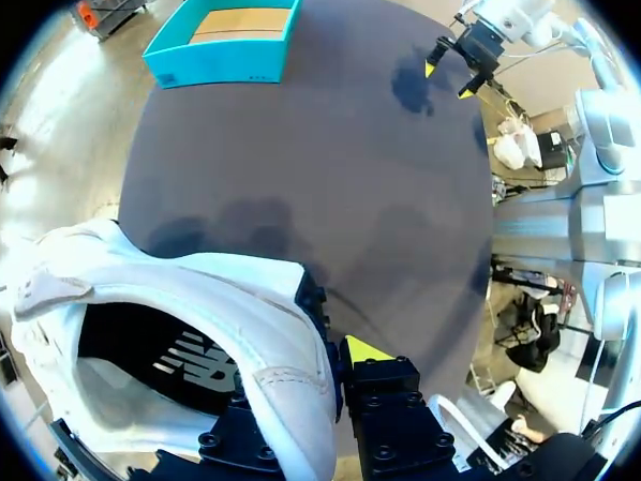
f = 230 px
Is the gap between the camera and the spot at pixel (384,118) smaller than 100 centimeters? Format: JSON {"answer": true}
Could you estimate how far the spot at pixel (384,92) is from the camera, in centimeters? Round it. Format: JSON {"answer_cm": 47}
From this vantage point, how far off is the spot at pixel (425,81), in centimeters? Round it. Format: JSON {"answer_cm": 50}
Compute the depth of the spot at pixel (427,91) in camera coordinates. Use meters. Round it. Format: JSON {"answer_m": 0.50}
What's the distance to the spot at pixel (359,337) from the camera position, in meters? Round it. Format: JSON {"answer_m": 0.46}
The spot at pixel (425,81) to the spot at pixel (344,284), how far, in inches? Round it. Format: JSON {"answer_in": 24}
